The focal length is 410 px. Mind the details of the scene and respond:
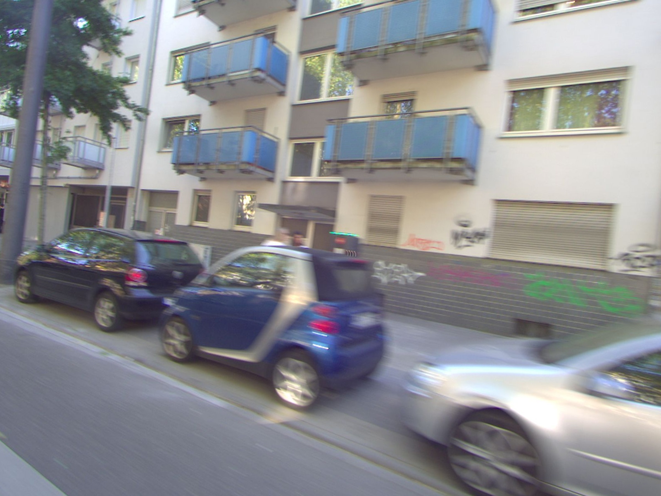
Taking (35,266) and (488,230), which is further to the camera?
(488,230)

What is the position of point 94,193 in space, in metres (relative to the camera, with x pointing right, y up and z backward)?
(-12.74, 2.81, -22.24)

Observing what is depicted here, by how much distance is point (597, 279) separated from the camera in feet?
27.8

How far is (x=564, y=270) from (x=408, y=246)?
365cm

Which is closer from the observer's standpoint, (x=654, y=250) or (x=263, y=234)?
(x=654, y=250)

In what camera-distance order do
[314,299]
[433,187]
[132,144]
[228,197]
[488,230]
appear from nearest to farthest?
[314,299] < [488,230] < [433,187] < [228,197] < [132,144]

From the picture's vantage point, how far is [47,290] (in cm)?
678

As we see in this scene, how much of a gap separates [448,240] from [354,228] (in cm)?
277

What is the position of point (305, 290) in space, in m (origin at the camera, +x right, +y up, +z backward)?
(-0.25, -0.41, -4.11)

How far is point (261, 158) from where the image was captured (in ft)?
42.3

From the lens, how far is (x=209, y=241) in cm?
1502

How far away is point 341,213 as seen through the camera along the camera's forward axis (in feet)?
39.4

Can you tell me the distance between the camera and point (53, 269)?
261 inches

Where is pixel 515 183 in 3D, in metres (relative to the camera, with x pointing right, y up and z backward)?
(4.33, 1.45, -9.54)

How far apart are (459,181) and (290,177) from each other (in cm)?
565

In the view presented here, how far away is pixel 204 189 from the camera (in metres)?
15.4

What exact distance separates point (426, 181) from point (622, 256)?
15.1 feet

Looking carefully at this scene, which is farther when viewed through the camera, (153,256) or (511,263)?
(511,263)

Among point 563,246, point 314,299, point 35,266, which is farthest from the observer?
point 563,246

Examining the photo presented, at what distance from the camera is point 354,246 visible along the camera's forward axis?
7125 millimetres

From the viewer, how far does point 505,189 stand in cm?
963

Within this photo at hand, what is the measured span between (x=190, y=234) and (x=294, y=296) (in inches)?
494

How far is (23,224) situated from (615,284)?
12.5m
